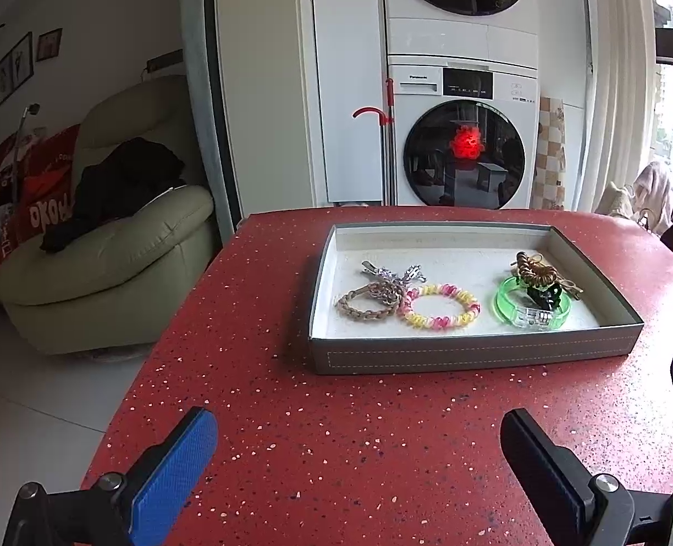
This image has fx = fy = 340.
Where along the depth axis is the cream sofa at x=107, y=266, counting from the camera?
I'd say 83.3 centimetres.
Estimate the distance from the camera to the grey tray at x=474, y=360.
22.9 centimetres or so.
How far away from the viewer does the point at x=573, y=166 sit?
The point at x=573, y=166 sits about 124.6 centimetres away.
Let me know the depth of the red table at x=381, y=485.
16.6 centimetres or so.
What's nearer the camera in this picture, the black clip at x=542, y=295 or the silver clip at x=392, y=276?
The black clip is closest.
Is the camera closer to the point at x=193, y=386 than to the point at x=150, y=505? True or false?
false
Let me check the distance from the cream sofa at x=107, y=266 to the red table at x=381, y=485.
I'd say 97.7 centimetres.
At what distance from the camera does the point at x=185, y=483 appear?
About 7.8 centimetres.
